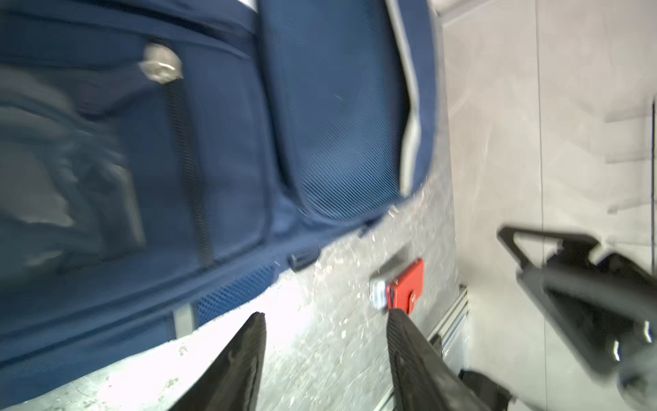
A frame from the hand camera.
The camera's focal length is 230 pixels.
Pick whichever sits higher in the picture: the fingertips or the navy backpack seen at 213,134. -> The navy backpack seen at 213,134
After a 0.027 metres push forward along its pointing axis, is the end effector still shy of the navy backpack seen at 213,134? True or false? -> True
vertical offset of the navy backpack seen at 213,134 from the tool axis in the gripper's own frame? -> Up 0.061 metres
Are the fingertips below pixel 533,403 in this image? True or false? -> False
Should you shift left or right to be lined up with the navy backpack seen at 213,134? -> Left
